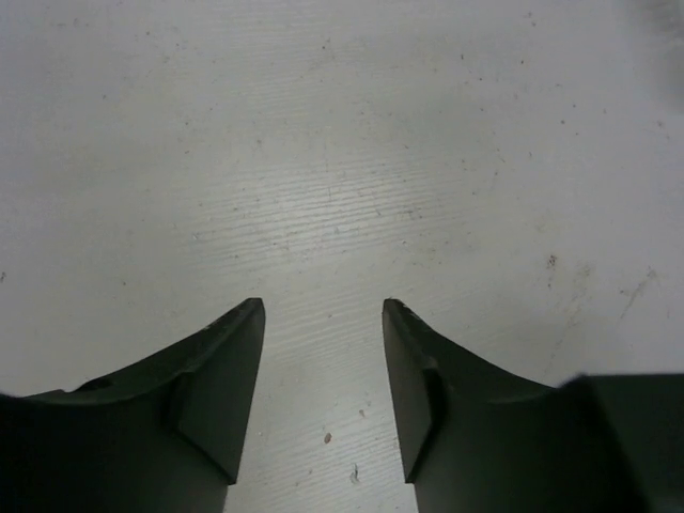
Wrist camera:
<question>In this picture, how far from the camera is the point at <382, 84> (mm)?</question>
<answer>273</answer>
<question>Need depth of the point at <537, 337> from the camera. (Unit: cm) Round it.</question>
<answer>29</answer>
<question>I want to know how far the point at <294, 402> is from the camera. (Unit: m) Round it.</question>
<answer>0.24</answer>
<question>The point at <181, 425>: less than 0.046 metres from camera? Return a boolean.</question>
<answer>False</answer>
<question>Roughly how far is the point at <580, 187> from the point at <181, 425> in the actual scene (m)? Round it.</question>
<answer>0.33</answer>
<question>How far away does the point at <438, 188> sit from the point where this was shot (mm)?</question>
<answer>277</answer>
